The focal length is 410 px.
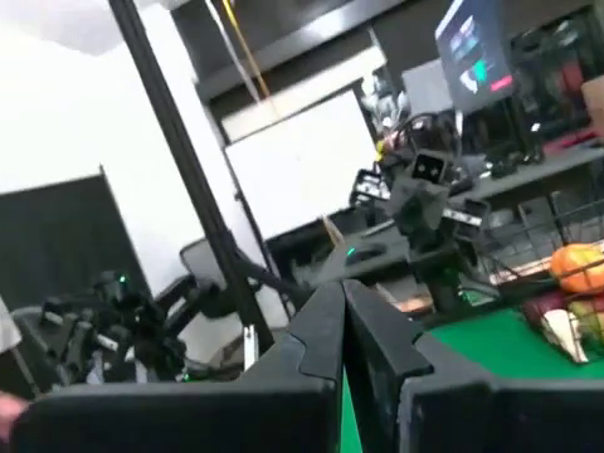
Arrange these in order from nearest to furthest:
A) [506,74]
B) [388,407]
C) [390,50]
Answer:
[388,407]
[506,74]
[390,50]

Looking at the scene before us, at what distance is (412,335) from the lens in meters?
0.073

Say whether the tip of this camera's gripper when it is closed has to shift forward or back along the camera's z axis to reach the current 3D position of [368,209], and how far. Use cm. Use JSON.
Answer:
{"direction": "forward", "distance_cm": 48.0}

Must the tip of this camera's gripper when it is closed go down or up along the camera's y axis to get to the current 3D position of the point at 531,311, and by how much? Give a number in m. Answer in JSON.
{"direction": "down", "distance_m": 0.099}

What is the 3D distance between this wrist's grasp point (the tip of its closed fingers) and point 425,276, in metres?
0.643

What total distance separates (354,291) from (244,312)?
70.3 cm

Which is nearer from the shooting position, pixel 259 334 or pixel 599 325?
pixel 599 325

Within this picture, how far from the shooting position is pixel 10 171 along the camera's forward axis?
223.0 centimetres

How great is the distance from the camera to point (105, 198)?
2.496 m

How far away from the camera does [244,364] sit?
0.835 m

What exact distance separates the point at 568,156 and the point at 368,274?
59.2 cm

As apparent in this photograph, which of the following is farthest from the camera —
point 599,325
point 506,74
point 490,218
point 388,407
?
point 506,74

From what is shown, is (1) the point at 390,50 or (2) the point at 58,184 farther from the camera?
(1) the point at 390,50

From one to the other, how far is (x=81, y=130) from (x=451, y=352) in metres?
2.974

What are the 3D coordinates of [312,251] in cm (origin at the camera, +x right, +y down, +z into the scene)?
(8.3, 18.7, 312.6)

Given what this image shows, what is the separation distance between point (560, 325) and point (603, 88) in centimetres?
226.1

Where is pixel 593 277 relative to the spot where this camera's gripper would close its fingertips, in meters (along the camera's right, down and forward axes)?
(0.345, 0.044, 0.383)

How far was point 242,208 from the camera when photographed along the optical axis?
317.9cm

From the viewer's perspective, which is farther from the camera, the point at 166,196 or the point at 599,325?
the point at 166,196

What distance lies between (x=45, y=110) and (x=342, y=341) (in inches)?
115.95

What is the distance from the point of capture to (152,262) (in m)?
2.756

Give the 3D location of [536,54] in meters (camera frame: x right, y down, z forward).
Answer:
(1.869, -1.368, 3.205)

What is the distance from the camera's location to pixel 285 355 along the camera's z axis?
0.215ft

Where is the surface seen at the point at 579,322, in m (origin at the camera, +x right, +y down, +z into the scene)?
(0.334, 0.116, 0.483)

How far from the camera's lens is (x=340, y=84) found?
3183 millimetres

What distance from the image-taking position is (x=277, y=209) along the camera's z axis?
3.115 metres

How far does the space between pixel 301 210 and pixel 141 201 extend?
1.129 meters
